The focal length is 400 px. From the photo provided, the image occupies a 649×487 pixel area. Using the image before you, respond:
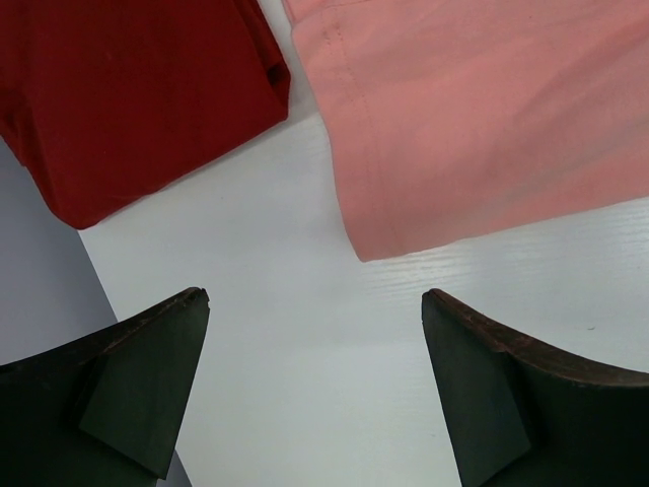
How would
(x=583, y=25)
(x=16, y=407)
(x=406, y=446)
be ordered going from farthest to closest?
(x=406, y=446) → (x=583, y=25) → (x=16, y=407)

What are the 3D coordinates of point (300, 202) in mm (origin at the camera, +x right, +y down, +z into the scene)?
(-17, -29, 250)

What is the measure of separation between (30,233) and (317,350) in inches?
9.89

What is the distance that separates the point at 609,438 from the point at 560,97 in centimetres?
16.5

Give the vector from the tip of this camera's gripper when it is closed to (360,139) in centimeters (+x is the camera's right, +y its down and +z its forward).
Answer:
(2.3, -7.4, 6.1)

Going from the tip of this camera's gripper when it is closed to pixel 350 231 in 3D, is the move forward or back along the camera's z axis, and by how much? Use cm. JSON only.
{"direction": "forward", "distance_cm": 6.4}

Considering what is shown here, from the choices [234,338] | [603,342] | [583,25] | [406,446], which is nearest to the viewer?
[583,25]

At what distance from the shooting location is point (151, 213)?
0.977ft

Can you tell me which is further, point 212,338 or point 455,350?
point 212,338

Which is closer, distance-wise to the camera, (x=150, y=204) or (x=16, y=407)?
(x=16, y=407)

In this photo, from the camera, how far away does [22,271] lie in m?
0.311

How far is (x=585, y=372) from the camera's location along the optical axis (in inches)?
2.70

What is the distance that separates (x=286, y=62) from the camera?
0.732ft

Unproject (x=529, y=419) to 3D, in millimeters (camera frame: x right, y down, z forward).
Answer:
(36, 30, 69)

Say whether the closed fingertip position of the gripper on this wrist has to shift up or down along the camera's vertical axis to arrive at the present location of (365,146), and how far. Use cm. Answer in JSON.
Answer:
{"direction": "up", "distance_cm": 7.0}

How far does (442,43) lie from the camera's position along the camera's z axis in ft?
0.603

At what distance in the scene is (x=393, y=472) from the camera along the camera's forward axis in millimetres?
298

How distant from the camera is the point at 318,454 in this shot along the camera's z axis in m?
0.321

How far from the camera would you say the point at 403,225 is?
20.7cm

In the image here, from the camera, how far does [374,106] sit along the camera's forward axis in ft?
0.672

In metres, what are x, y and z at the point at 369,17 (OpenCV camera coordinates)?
(0.020, -0.108, 0.185)

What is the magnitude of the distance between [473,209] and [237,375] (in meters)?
0.230

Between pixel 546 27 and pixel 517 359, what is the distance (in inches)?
6.23

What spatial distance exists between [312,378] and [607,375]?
0.817ft

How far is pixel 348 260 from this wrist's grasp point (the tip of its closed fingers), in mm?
104

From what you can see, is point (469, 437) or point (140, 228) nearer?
point (469, 437)

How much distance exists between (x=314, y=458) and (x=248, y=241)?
188 millimetres
